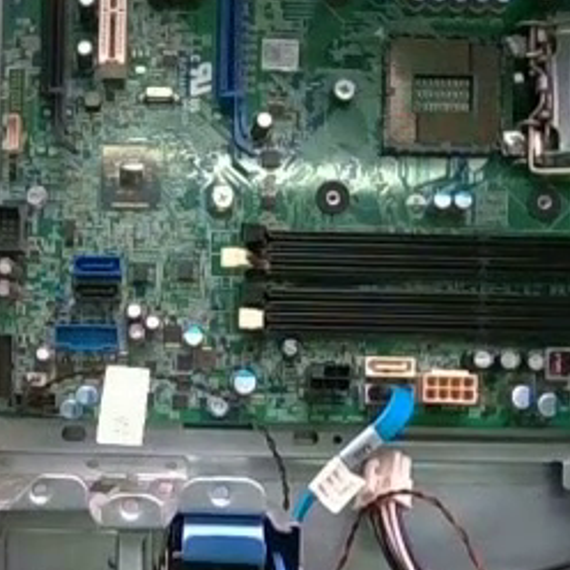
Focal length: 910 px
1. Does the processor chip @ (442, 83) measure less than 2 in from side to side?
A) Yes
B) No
A)
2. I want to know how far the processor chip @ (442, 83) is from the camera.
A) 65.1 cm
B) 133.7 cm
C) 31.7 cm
C)
